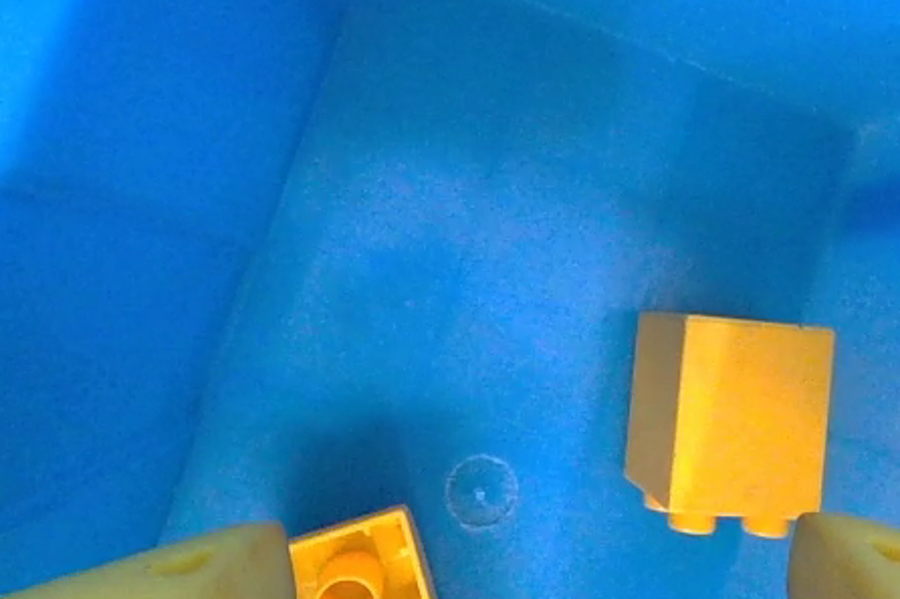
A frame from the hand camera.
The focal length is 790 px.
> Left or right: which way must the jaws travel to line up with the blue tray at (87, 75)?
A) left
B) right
A) left
